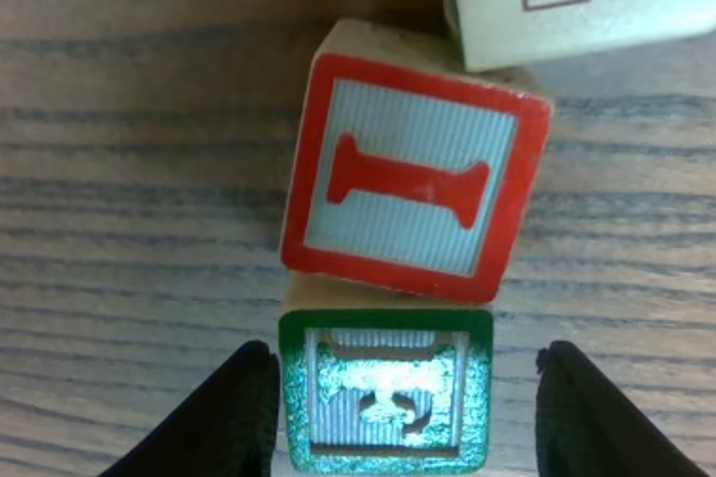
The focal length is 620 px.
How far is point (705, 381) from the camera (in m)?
0.123
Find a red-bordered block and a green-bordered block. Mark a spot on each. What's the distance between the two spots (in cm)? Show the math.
Red-bordered block: at (421, 144), depth ≈ 7.5 cm
Green-bordered block: at (387, 368), depth ≈ 8.3 cm
Gap across the image ≈ 3.0 cm
Depth gap = 8.3 − 7.5 = 0.8 cm
Straight-line distance = √(gap across the image² + depth gap²) = √(3.0² + 0.8²) = 3.1 cm
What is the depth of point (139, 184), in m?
0.109
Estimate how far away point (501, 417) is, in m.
0.127
